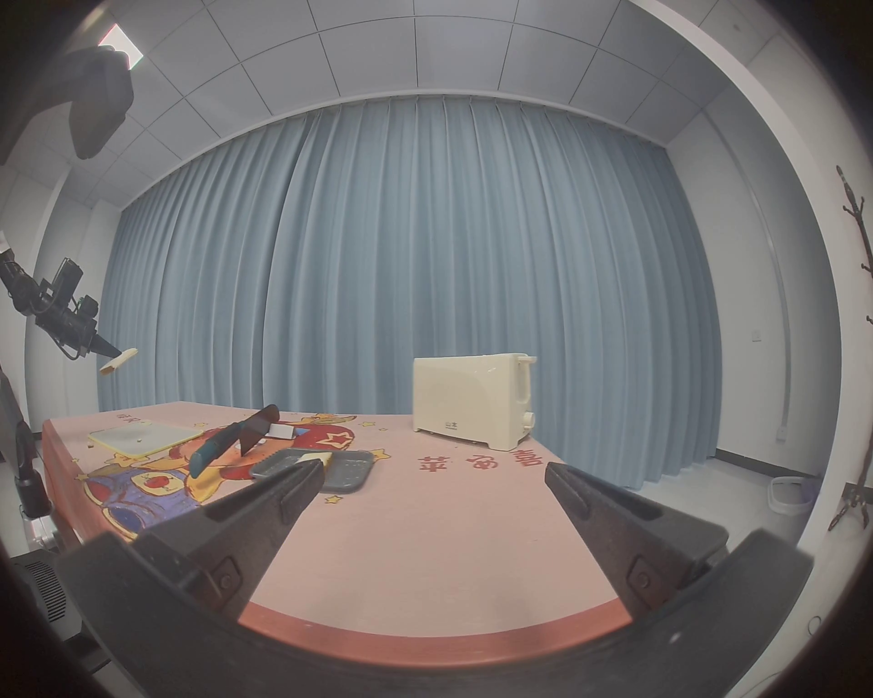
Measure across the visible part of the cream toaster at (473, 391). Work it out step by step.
Physical size ≈ 15.1 cm
Edges: (473, 441), (474, 356)
Size in the image = √((474 − 473)² + (441 − 356)²) = 85 px
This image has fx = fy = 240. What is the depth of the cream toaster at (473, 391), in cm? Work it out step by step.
Distance from the camera = focal length × physical size ÷ size in the image = 240 × 15.1 ÷ 85 = 42.6 cm
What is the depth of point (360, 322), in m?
1.160
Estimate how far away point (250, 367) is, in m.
1.122
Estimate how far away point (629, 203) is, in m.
1.188
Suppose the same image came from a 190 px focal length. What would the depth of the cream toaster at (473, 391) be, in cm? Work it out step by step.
Distance from the camera = focal length × physical size ÷ size in the image = 190 × 15.1 ÷ 85 = 33.8 cm
